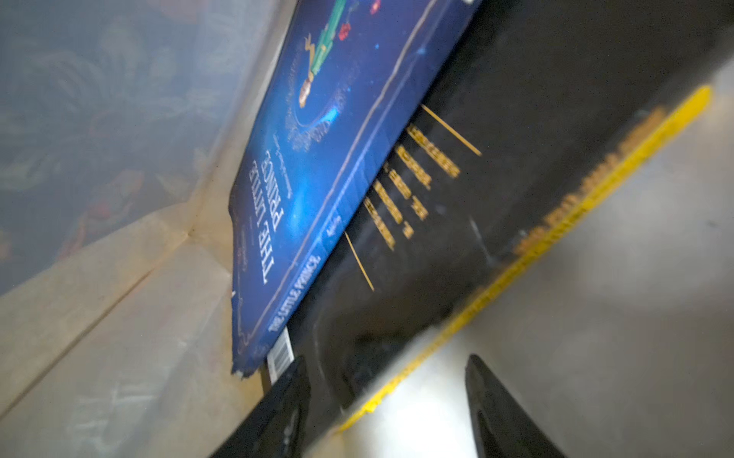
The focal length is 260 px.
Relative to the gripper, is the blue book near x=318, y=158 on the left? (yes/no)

Yes.

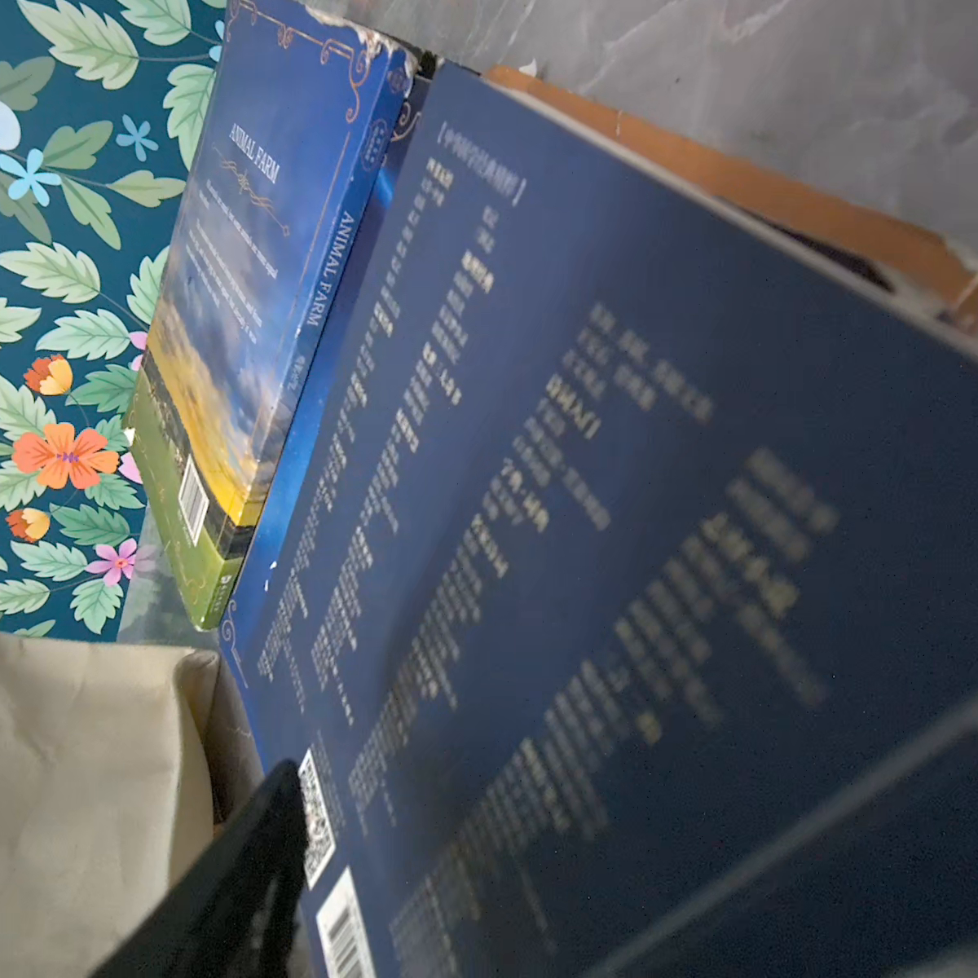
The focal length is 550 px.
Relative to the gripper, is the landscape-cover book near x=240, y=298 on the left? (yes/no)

Yes.

